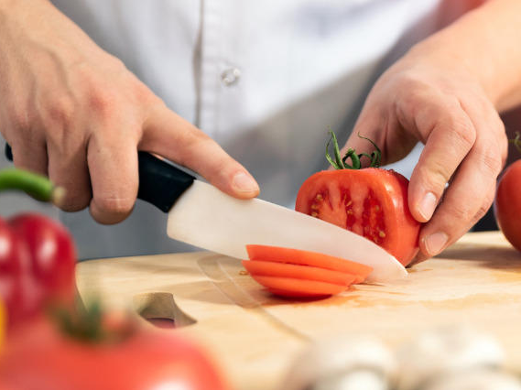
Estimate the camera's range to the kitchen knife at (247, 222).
The camera is 64.3 cm from the kitchen knife at (247, 222).
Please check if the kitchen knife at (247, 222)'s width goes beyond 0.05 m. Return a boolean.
false
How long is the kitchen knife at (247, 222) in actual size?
Somewhere around 26.5 cm.
